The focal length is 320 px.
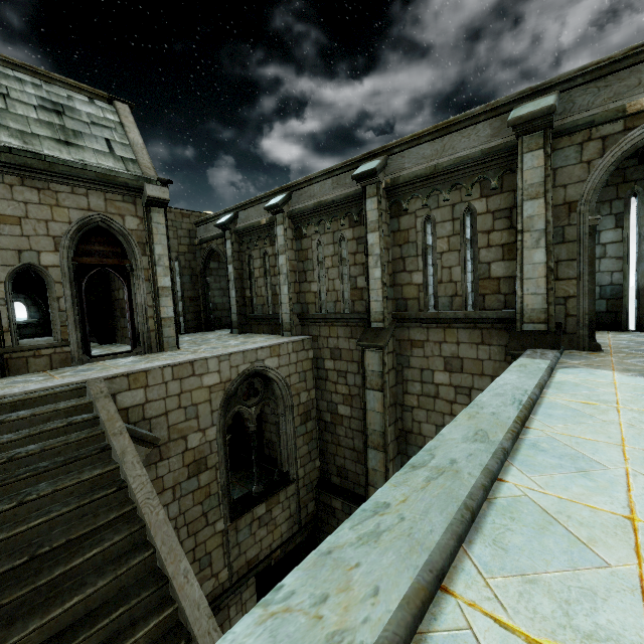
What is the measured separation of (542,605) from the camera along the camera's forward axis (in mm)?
1353

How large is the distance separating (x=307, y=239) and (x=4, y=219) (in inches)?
297

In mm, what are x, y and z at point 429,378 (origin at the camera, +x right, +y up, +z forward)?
(2842, -1508, 8539)

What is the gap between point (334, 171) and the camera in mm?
9734

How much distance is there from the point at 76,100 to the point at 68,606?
1234cm

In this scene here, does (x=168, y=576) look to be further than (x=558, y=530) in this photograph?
Yes

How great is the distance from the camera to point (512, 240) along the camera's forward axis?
7047 mm

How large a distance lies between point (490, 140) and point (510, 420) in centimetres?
661

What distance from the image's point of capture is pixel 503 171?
22.9ft

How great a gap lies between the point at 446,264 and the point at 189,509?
875 cm

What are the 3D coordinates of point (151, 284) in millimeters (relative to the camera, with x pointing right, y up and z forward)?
(-4945, 1094, 9336)

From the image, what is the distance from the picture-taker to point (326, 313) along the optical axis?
10562 millimetres

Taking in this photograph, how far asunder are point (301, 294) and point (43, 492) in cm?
824

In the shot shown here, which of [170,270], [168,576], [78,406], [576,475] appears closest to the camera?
[576,475]

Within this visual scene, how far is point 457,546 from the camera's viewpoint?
1637 mm

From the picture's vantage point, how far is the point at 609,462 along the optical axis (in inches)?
93.8

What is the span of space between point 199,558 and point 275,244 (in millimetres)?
9781

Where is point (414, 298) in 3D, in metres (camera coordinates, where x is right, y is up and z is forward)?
(2.48, 0.64, 8.66)

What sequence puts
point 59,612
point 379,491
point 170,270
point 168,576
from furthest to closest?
point 170,270 > point 168,576 > point 59,612 > point 379,491

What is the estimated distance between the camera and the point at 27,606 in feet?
12.7

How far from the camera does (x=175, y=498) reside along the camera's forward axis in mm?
7621

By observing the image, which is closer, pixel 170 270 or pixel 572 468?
pixel 572 468

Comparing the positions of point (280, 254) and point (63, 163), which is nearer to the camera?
point (63, 163)
